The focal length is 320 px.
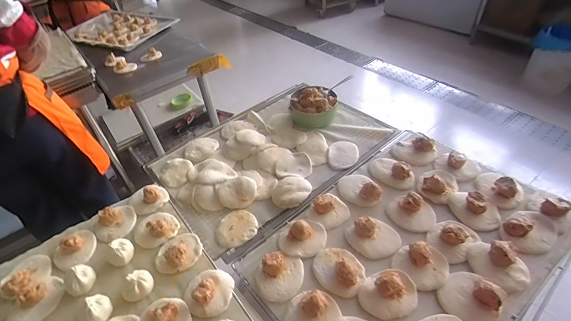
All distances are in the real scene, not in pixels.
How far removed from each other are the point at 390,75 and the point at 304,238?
236.1 centimetres

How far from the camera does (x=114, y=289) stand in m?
0.615

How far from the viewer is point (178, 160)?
2.877 feet

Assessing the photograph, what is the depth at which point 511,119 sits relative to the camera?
6.541 ft

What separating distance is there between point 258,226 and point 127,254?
276mm

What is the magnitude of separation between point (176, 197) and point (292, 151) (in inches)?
13.03

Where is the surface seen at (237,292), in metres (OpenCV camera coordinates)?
(-0.091, 0.246, 0.594)

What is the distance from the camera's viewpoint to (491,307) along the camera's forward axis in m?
0.528

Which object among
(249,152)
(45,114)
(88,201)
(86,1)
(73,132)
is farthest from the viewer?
(86,1)

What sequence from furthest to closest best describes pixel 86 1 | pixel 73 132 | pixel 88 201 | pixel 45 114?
pixel 86 1 → pixel 88 201 → pixel 73 132 → pixel 45 114

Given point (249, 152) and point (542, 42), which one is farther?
point (542, 42)

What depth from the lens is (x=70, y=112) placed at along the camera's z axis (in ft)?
3.621

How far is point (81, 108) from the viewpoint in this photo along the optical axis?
1.391m

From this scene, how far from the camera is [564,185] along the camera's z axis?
169.7 cm

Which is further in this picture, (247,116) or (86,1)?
(86,1)

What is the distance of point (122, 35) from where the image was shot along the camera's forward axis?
1.649 m

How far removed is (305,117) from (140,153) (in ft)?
4.237

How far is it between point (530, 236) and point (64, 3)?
2490 mm

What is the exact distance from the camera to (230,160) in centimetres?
87.7

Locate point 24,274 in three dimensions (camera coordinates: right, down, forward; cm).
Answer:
(-52.7, 22.9, 62.9)

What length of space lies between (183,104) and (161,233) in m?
1.617

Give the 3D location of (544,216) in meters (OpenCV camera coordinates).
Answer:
(0.491, 0.106, 0.624)
